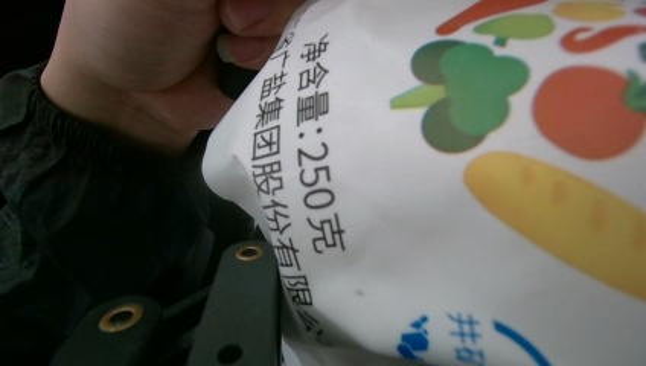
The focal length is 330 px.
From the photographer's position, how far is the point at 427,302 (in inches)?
2.42

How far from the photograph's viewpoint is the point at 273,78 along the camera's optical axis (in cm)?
8.1

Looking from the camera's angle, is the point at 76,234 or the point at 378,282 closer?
the point at 378,282

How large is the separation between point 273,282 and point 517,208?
2.09 inches

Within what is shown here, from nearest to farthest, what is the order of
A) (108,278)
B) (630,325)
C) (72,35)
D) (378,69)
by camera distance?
1. (630,325)
2. (378,69)
3. (72,35)
4. (108,278)

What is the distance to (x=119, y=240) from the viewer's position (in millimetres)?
177

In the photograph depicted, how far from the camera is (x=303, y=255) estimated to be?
75mm

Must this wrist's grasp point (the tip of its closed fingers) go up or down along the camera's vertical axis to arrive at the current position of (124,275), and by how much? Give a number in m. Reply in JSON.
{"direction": "down", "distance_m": 0.046}

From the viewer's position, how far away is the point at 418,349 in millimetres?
62

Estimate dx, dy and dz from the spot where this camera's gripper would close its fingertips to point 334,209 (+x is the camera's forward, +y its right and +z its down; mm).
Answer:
(-44, -6, -1)

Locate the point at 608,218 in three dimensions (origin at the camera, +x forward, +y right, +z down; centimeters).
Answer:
(4.7, 4.1, 0.5)

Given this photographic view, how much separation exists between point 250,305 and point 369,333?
2.6cm

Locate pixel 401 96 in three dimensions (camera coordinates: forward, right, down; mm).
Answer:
(63, 15, -16)

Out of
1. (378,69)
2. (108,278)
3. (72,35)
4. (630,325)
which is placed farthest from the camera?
(108,278)

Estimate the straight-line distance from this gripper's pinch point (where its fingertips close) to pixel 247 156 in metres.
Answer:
0.044

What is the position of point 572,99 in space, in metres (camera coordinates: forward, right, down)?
(0.050, 0.038, -0.013)

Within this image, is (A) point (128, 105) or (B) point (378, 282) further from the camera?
(A) point (128, 105)

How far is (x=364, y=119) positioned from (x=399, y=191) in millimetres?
16

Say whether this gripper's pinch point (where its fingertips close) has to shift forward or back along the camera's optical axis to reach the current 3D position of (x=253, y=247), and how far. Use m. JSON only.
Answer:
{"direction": "back", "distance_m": 0.023}

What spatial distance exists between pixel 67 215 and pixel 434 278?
6.67 inches

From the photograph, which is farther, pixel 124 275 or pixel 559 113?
pixel 124 275

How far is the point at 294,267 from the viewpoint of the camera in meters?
0.077

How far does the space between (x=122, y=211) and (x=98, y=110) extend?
0.052 meters

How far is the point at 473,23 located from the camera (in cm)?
6.2

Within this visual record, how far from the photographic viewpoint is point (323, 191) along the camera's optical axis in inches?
2.72

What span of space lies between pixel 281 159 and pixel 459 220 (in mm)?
39

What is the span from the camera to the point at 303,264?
7.6cm
